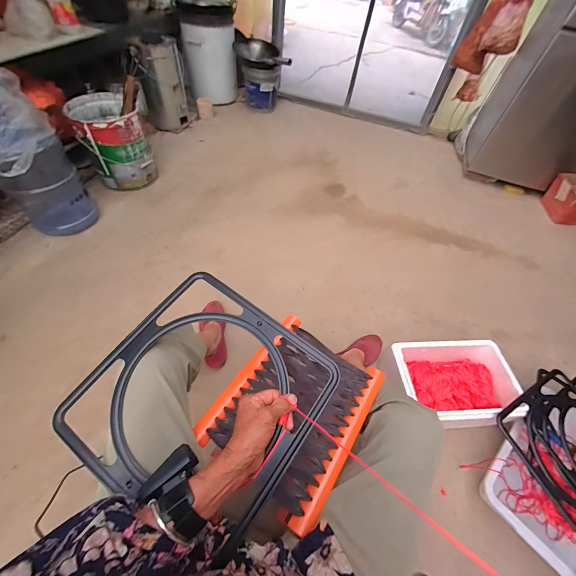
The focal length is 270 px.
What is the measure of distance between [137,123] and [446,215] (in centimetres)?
160.2

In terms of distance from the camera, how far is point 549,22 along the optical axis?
1.545 metres

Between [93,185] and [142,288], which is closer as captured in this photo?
[142,288]

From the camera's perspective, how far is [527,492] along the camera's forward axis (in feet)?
2.443

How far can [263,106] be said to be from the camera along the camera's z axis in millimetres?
2040

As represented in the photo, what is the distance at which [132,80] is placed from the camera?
1.252 metres

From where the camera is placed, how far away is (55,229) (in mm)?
1143

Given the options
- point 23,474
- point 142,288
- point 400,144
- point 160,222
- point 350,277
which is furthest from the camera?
point 400,144

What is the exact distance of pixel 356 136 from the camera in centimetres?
193.0

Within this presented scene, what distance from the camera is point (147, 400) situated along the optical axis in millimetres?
432

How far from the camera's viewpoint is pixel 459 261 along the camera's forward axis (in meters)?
1.297

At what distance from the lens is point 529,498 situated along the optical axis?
2.420 feet

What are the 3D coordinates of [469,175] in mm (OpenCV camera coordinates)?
(1199, -741, 1811)

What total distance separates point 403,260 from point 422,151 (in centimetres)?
108.0

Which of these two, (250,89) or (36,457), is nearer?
(36,457)

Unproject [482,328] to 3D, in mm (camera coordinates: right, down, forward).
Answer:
(766, 162, 1081)

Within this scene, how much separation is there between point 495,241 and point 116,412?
1.695 meters

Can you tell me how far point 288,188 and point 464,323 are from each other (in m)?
1.048

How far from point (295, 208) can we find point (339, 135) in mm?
899

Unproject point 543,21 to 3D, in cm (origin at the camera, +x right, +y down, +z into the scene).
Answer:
(146.0, -151.9, 156.3)

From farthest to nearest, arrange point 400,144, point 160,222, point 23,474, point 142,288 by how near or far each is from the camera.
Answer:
point 400,144 → point 160,222 → point 142,288 → point 23,474

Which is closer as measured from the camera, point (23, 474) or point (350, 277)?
point (23, 474)

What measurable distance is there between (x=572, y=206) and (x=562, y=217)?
0.063 metres
